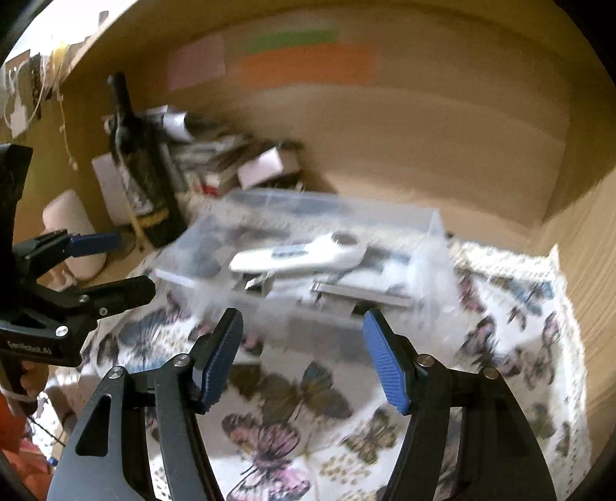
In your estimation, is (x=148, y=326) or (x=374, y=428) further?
(x=148, y=326)

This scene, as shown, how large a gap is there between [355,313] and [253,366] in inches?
4.31

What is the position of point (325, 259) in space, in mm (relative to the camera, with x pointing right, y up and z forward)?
(25, -4, 255)

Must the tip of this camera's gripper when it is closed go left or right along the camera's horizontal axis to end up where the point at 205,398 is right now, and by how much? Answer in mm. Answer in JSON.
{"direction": "left", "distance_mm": 32}

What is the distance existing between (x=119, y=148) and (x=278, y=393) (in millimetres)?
354

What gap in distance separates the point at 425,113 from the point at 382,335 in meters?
0.302

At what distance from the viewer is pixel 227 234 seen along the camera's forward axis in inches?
13.16

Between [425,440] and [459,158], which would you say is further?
[459,158]

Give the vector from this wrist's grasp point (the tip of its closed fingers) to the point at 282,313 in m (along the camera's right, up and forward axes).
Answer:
(-0.015, -0.003, 0.030)

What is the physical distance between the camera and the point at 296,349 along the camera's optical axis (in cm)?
19.7

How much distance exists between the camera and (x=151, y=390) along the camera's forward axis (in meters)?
0.060

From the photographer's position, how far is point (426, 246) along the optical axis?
0.247 metres

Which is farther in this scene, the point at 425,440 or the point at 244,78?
the point at 244,78

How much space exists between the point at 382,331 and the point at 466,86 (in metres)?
0.324

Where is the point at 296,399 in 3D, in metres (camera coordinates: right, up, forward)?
(-0.005, -0.116, 0.168)

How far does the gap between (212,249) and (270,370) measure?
0.187m

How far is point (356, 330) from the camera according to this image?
14.8 cm

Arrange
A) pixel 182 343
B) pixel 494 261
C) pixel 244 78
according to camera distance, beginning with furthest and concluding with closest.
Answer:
pixel 244 78, pixel 494 261, pixel 182 343

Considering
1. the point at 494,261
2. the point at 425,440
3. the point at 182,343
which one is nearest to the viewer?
the point at 425,440

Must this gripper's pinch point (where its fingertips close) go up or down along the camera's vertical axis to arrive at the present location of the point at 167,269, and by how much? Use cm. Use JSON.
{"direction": "up", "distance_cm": 2.4}

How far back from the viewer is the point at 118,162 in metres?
0.239

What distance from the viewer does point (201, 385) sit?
65 mm

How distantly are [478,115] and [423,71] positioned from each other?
93 mm

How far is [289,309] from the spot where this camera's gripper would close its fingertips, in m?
0.024

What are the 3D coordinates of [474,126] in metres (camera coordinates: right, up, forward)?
(0.232, 0.175, 0.223)

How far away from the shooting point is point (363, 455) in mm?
127

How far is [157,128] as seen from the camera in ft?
0.859
